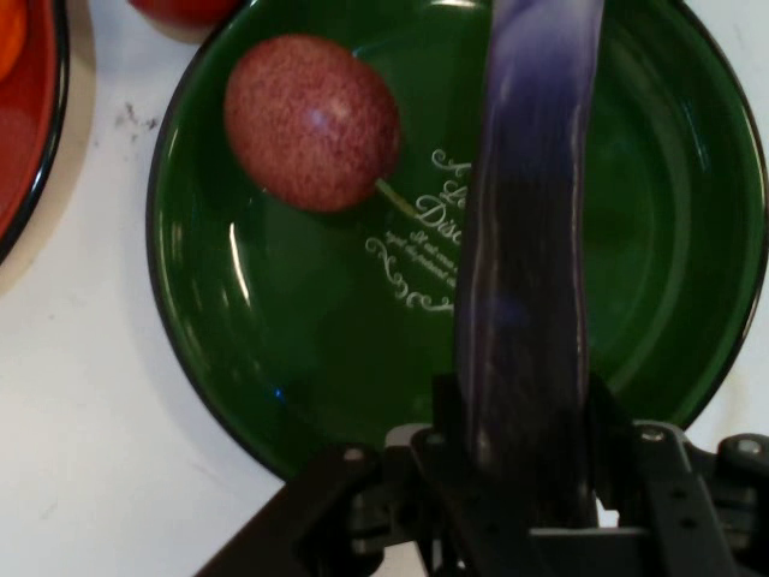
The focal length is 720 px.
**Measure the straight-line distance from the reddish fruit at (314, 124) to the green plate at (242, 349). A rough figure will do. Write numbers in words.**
one hundred two millimetres

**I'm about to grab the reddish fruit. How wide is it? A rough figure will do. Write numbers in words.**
sixty-six millimetres

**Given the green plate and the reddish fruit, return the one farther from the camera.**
the green plate

